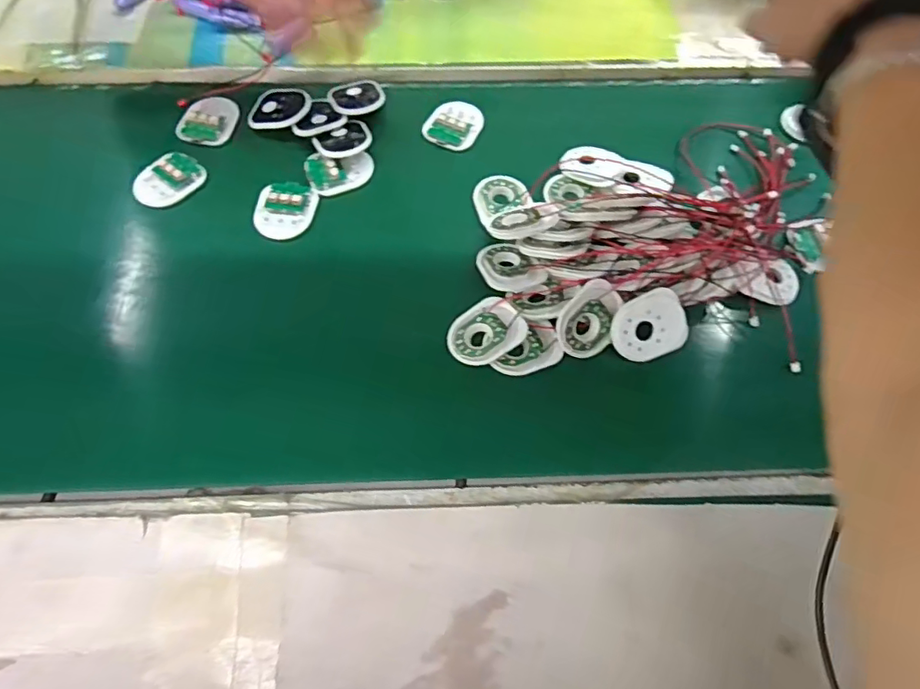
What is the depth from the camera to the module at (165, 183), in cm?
49.3
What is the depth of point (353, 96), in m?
0.533
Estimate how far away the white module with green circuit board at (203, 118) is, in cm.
52.8
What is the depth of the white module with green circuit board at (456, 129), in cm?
53.4
